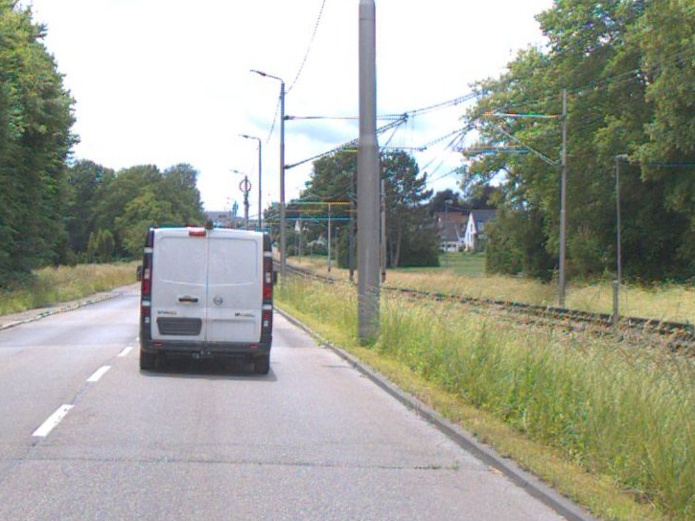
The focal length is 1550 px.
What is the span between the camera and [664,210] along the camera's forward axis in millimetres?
71433

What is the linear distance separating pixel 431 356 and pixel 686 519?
1126 cm

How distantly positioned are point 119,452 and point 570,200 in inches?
2531

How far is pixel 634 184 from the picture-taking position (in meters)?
69.0

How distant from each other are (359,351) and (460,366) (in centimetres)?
841

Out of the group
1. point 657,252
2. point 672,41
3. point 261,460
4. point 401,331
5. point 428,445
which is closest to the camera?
point 261,460

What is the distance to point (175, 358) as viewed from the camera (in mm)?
20798

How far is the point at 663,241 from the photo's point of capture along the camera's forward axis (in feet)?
227

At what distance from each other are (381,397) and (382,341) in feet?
23.6

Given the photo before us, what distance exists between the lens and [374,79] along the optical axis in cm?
2872

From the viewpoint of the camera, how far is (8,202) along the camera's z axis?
196 feet

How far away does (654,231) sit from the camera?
233ft

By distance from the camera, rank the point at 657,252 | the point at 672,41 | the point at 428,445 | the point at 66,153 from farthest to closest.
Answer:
the point at 657,252
the point at 66,153
the point at 672,41
the point at 428,445

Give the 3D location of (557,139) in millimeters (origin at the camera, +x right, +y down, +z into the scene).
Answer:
(9913, -5497, 74252)

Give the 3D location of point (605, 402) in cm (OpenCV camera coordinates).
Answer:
(197, 104, 1205)

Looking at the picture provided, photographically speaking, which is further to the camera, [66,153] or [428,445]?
[66,153]

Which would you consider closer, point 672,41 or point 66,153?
point 672,41

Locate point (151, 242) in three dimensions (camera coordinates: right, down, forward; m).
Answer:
(-2.60, -0.23, 20.47)

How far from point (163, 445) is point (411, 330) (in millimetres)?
12109

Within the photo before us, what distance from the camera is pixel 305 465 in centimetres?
1186

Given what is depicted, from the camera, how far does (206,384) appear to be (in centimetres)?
1931

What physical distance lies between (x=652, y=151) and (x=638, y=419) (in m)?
54.1

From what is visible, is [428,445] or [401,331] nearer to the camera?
[428,445]
